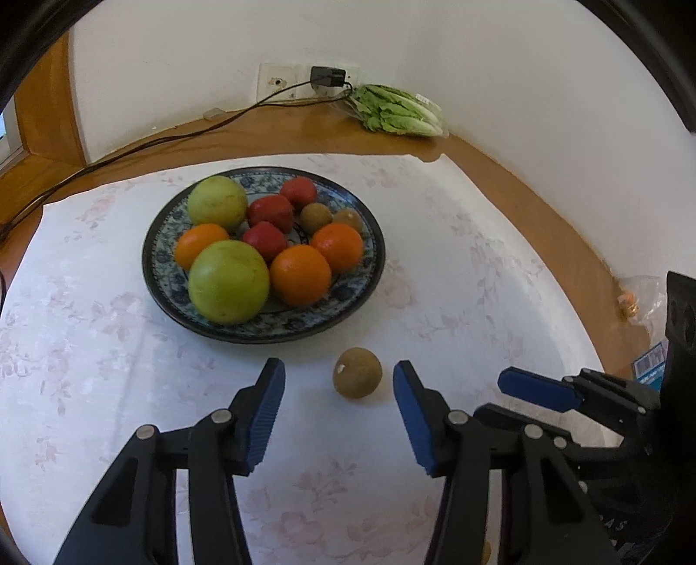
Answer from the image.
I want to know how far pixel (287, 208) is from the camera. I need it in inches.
7 in
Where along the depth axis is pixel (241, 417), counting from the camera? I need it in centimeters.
7 cm
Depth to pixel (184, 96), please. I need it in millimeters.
298 mm
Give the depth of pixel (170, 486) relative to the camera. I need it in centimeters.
5 cm
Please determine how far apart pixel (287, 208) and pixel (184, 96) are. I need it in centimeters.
38 cm
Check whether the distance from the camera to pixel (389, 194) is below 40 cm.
yes
